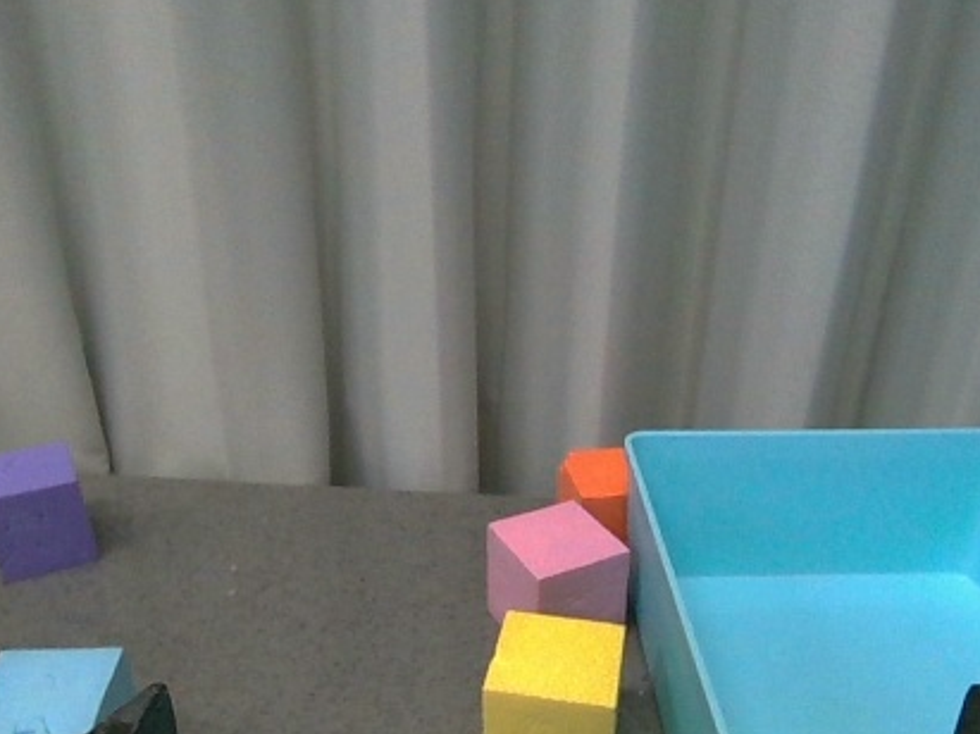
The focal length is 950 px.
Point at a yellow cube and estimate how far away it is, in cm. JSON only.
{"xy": [554, 670], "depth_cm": 42.9}
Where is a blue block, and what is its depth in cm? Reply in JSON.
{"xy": [41, 699], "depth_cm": 41.9}
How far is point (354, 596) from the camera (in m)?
0.583
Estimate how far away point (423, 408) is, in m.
0.672
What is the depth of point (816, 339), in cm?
62.5
